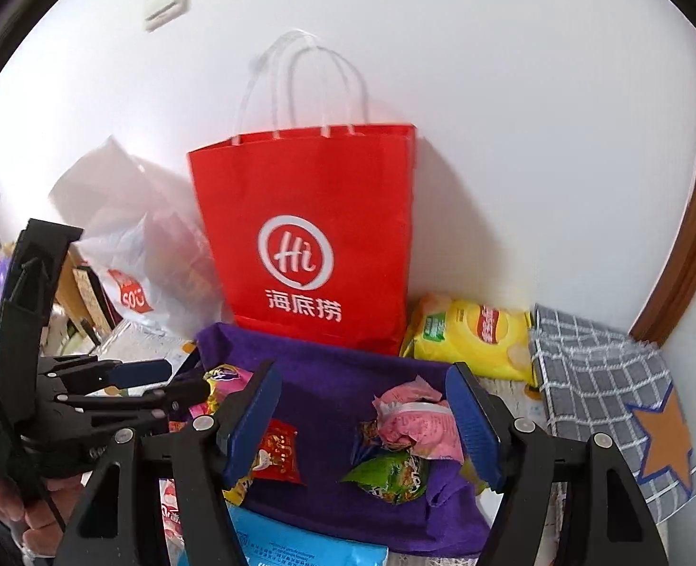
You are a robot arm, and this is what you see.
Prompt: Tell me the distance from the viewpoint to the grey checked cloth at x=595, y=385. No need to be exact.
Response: About 0.27m

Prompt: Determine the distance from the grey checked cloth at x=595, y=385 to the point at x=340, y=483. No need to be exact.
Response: About 0.34m

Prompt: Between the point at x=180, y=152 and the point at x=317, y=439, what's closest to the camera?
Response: The point at x=317, y=439

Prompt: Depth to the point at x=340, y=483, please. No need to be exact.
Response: About 0.23m

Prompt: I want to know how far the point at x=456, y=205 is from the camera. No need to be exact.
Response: About 0.33m

